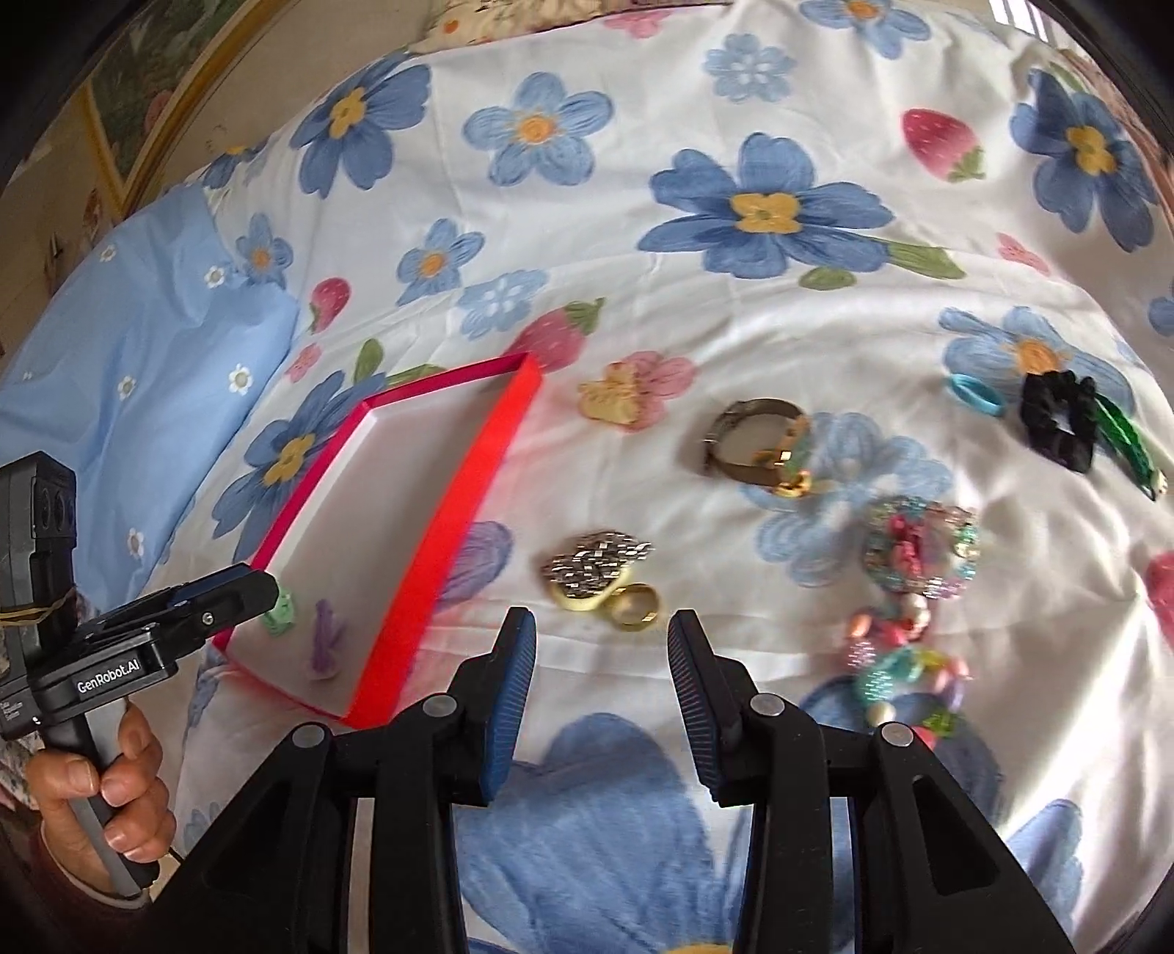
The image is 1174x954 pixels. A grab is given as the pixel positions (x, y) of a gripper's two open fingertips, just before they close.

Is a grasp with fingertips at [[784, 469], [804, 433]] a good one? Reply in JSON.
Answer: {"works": false, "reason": "too_narrow"}

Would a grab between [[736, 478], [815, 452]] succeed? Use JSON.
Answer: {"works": false, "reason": "slips"}

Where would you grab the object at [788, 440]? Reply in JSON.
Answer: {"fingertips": [[724, 445], [836, 473]]}

